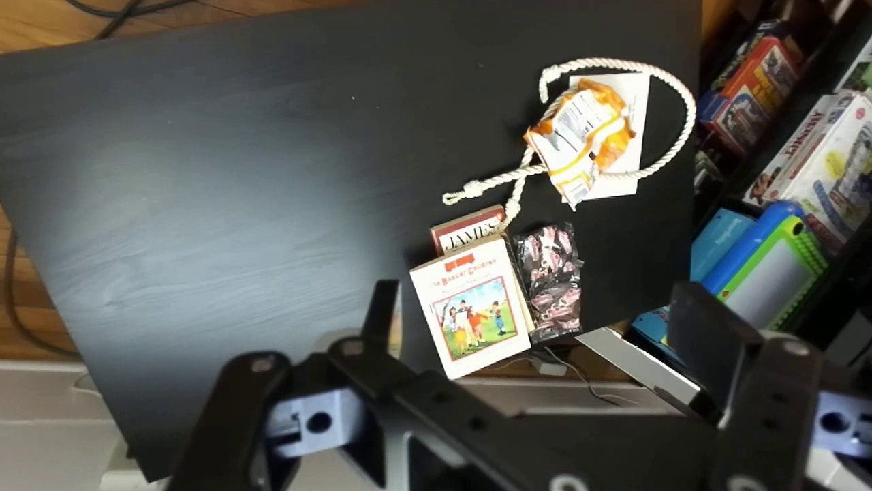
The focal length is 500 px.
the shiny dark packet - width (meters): 0.094
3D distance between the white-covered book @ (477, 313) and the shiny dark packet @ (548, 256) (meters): 0.137
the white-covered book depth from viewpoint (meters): 0.712
